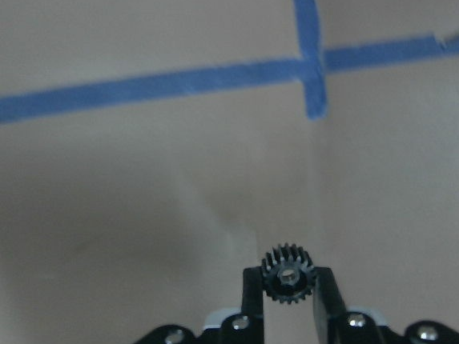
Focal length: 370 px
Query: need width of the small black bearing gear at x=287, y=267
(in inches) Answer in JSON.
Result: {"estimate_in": 0.8}
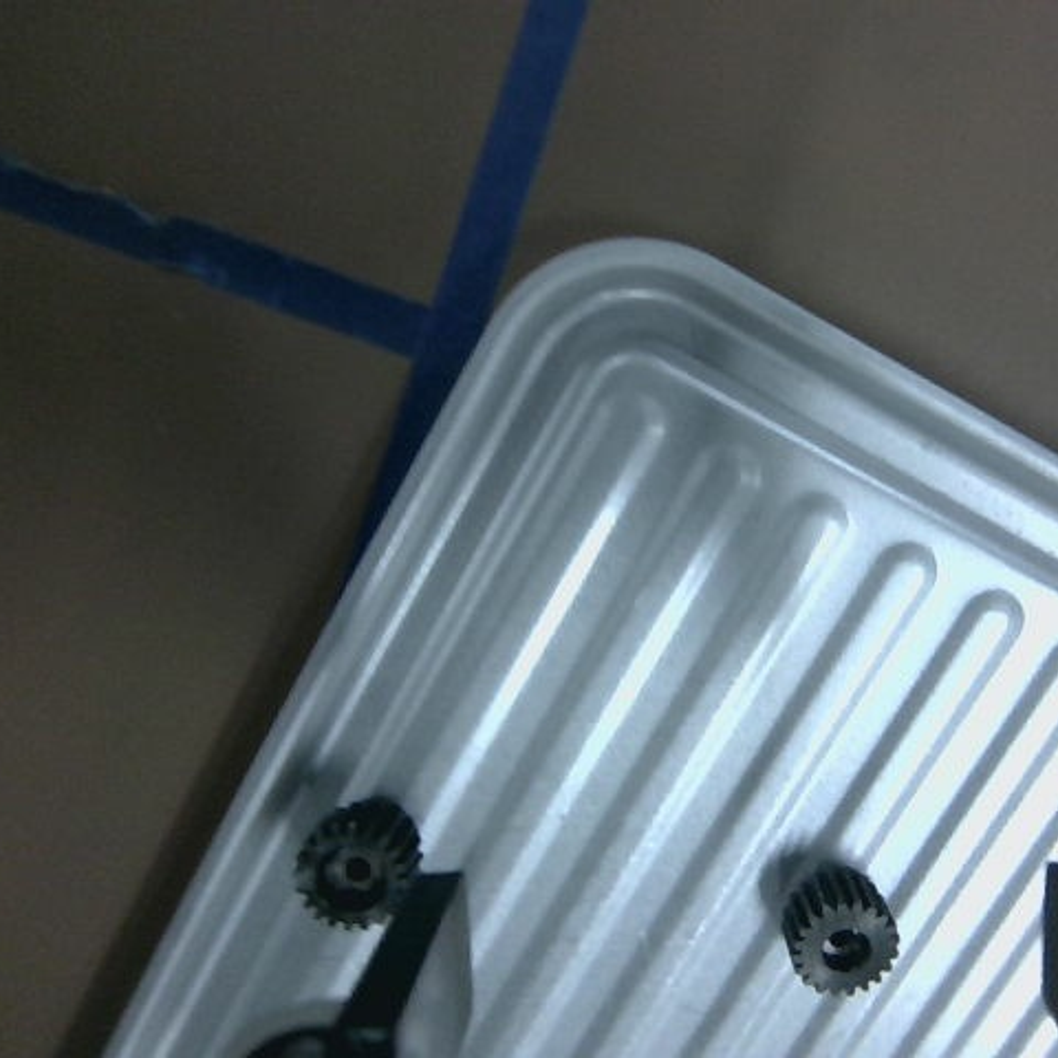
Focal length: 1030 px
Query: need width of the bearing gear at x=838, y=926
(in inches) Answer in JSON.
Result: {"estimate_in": 0.8}
